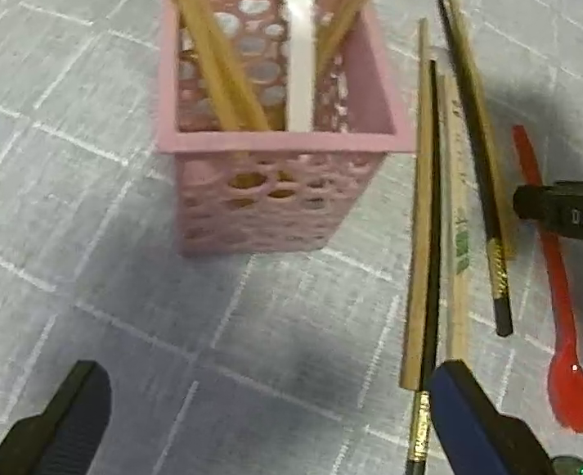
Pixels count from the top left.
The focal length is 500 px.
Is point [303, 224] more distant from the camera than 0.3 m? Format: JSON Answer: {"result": false}
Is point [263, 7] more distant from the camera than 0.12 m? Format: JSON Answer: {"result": true}
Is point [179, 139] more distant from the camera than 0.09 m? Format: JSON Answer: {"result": true}
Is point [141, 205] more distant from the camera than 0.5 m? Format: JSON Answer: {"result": false}
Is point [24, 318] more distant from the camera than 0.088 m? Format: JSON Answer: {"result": true}
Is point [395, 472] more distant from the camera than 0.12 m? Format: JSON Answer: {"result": true}
